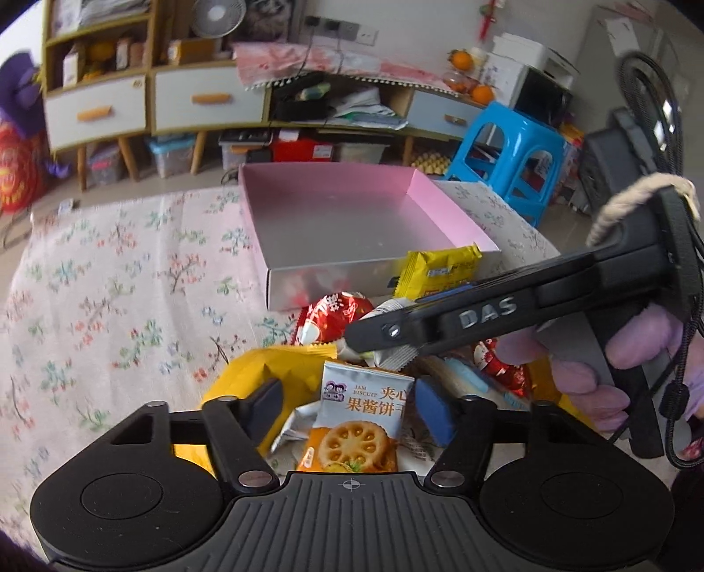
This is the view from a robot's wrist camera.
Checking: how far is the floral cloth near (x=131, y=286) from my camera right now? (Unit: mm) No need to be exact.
around 253 mm
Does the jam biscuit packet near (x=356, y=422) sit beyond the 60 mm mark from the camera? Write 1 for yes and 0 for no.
1
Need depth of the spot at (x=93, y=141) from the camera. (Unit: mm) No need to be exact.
around 707 mm
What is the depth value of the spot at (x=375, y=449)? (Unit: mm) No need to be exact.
around 140 mm
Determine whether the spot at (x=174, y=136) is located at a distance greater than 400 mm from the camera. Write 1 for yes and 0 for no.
1
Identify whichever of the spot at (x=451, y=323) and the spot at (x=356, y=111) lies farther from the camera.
the spot at (x=356, y=111)
